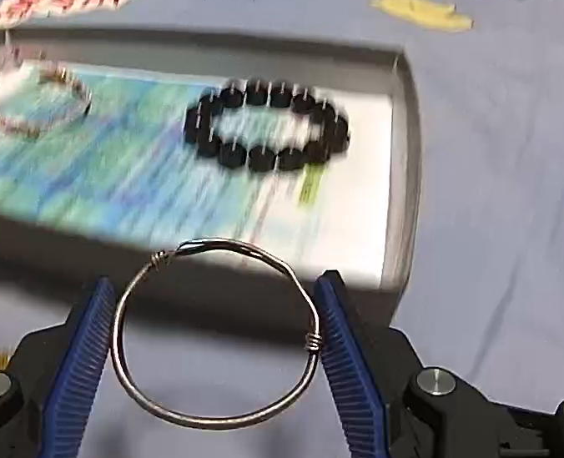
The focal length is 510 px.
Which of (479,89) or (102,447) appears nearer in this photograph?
(102,447)

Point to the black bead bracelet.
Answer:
[264,124]

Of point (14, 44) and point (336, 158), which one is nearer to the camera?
point (336, 158)

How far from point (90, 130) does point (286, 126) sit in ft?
0.370

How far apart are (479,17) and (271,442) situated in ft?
1.416

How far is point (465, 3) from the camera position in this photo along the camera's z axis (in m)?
0.466

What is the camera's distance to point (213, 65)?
318 millimetres

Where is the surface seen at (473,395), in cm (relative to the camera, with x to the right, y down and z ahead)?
(3.3, 2.9, 8.0)

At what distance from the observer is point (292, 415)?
16.1 cm

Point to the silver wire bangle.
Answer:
[216, 337]

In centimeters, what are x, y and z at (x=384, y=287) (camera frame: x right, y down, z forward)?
(3.1, 1.8, 15.3)

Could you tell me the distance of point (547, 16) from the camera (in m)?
0.466

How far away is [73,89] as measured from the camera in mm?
314

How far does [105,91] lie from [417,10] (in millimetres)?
299

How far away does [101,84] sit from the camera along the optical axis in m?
0.319

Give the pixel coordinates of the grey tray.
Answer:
[406, 198]

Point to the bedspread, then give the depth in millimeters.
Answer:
(508, 81), 340 millimeters

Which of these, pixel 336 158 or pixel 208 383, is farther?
pixel 336 158

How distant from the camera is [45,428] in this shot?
0.233 ft

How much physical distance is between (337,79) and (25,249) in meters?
0.210

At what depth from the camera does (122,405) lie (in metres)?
0.161
